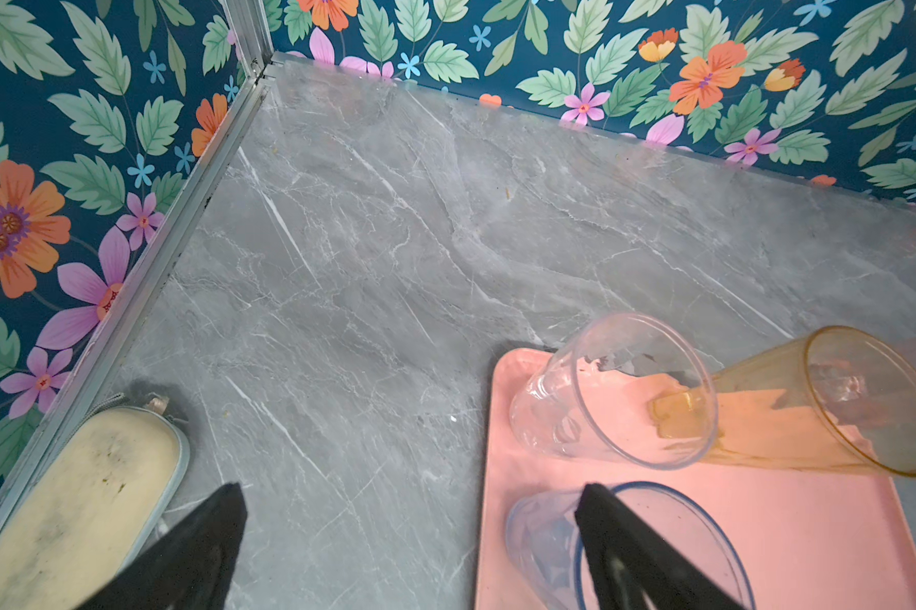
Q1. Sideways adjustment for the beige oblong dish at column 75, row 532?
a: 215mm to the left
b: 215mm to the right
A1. a

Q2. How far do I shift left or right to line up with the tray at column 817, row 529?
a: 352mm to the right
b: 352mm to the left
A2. a

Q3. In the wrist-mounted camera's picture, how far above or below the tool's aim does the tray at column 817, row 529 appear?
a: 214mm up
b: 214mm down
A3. b

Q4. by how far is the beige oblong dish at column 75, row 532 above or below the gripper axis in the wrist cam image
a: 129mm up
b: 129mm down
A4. b

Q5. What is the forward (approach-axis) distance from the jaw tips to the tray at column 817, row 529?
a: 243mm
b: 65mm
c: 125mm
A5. c

